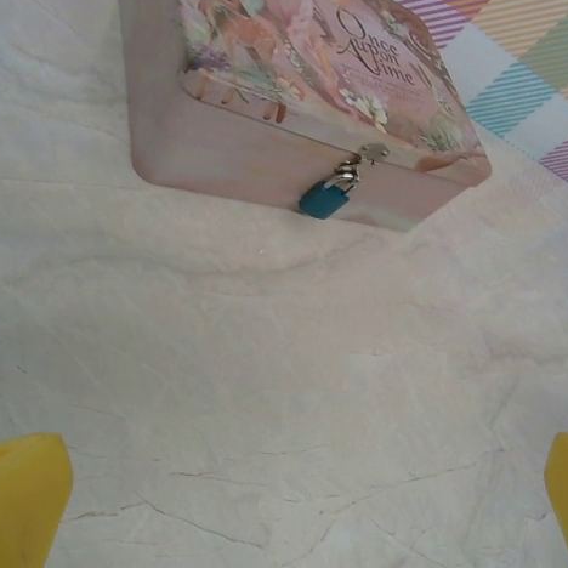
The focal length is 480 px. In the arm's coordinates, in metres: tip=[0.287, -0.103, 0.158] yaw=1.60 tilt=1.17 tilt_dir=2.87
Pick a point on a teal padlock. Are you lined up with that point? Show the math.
Teal padlock: at (324, 199)
Going straight down, the gripper lands at: (102, 537)
Gap right in the image ≈ 0.084 m
Gap up in the image ≈ 0.198 m
Image right, in the arm's axes = (cos(yaw), sin(yaw)) = (cos(1.60), sin(1.60)) = (-0.029, 1.000)
Image up, in the arm's axes = (-sin(yaw), cos(yaw)) = (-1.000, -0.029)
Move = gap right * image right + gap up * image up = 0.084 * (-0.029, 1.000) + 0.198 * (-1.000, -0.029) = (-0.200, 0.078) m
Target = tip + move = (0.287, -0.103) + (-0.200, 0.078) = (0.087, -0.025) m
Distance to move = sqrt((-0.200)^2 + 0.078^2) = 0.215 m
Lined up (within 0.02 m)? 0.215 >= 0.02, so no
